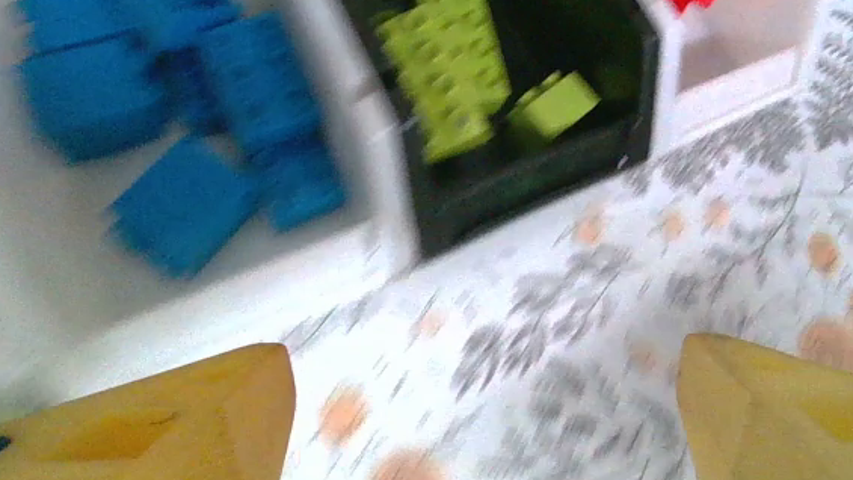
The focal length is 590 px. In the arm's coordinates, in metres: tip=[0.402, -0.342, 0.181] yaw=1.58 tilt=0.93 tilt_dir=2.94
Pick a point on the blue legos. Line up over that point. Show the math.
Blue legos: pixel (168, 91)
Spot straight below the gripper: (377, 407)
Offset right in the image ≈ -0.093 m
Offset up in the image ≈ 0.115 m
Image right, in the arm's axes = (cos(yaw), sin(yaw)) = (cos(1.58), sin(1.58)) = (-0.009, 1.000)
Image up, in the arm's axes = (-sin(yaw), cos(yaw)) = (-1.000, -0.009)
Move = offset right × image right + offset up × image up = -0.093 × (-0.009, 1.000) + 0.115 × (-1.000, -0.009) = (-0.114, -0.094) m
Goal = tip + move = (0.402, -0.342) + (-0.114, -0.094) = (0.288, -0.436) m
Distance to move = √((-0.114)² + (-0.094)²) = 0.148 m
Lined up before moving (within 0.02 m)? 0.148 ≥ 0.02, so no
